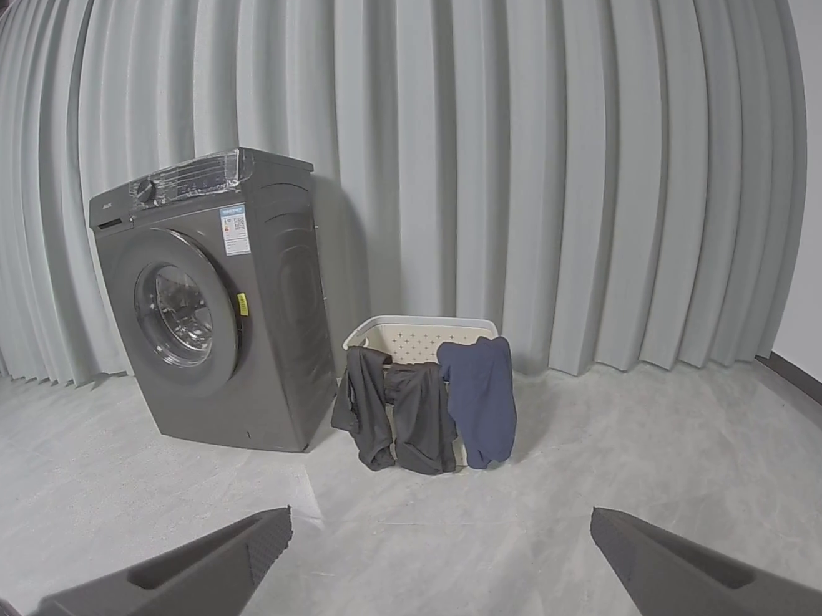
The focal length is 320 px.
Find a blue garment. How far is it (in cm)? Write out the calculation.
Position in the image: (477, 370)
Edges: (449, 407), (514, 398)
Span in the image = √((514 − 449)² + (407 − 398)²) = 66 px
Physical span ≈ 15.2 cm
Depth = focal length × physical span / span in the image = 320 × 15.2 / 66 = 73.7 cm
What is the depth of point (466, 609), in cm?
51.8
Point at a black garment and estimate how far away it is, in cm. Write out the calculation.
Position in the image: (422, 420)
Edges: (394, 423), (449, 413)
Span in the image = √((449 − 394)² + (423 − 413)²) = 56 px
Physical span ≈ 13.5 cm
Depth = focal length × physical span / span in the image = 320 × 13.5 / 56 = 77.1 cm
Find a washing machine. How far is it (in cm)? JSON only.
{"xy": [206, 247], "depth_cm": 66.0}
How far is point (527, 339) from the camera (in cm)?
122.3
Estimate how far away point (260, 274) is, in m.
0.700
